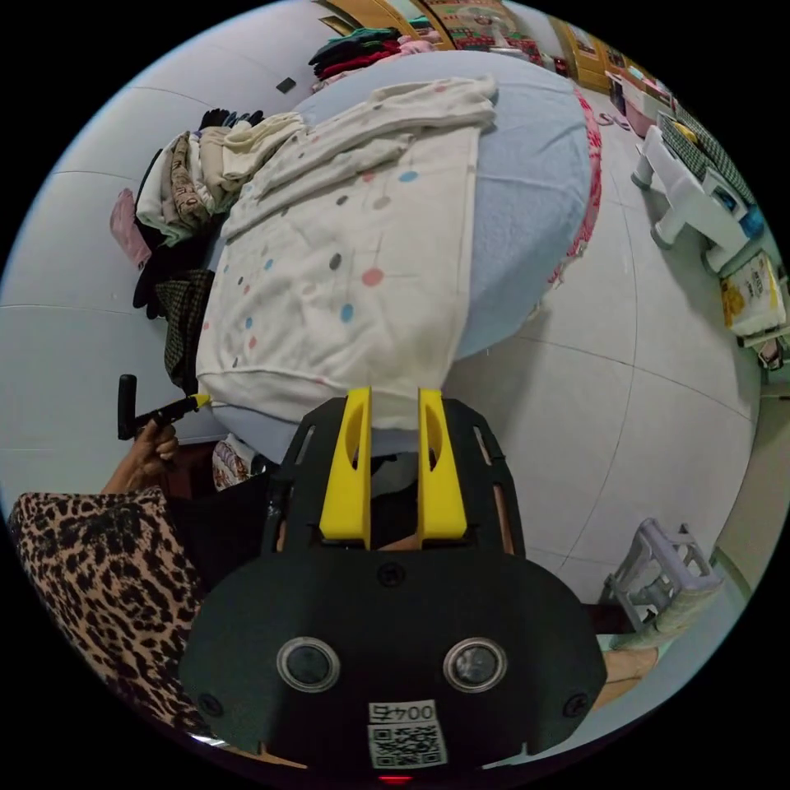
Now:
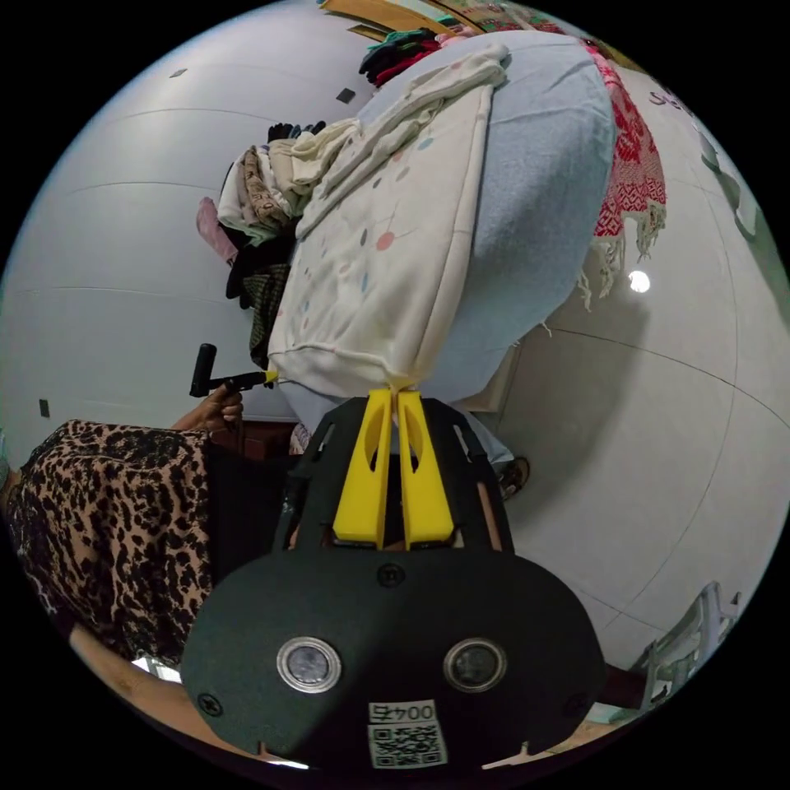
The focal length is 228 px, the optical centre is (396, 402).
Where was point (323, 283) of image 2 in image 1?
[275, 301]
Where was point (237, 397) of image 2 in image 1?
[170, 431]
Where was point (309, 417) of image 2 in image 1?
[266, 445]
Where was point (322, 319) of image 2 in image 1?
[282, 343]
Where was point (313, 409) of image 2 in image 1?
[273, 437]
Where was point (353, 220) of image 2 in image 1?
[313, 237]
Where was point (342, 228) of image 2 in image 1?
[296, 241]
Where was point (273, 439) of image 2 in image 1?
[195, 464]
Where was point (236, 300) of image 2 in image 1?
[143, 309]
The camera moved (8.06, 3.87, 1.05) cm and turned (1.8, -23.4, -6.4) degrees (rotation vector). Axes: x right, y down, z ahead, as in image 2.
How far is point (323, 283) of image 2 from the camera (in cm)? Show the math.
In image 1: (275, 301)
Lens distortion: too large to triangulate
Depth by eye ≈ 30.5 cm
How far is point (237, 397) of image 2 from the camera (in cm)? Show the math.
In image 1: (170, 431)
Lens distortion: too large to triangulate
Depth by eye ≈ 44.4 cm
